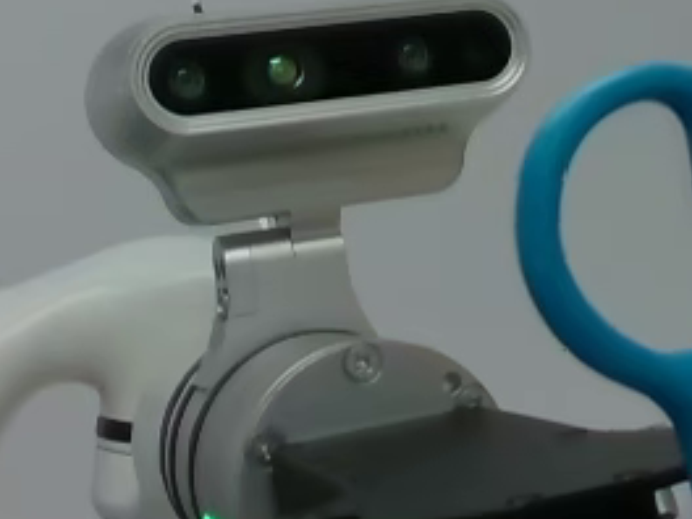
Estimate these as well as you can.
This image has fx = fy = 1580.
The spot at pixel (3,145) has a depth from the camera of 32.3 in.
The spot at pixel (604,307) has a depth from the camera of 34.2 in.
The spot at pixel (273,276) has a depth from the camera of 15.0 in.
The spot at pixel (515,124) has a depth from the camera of 33.4 in.
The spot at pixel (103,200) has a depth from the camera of 32.8 in.
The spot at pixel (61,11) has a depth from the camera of 32.0 in.
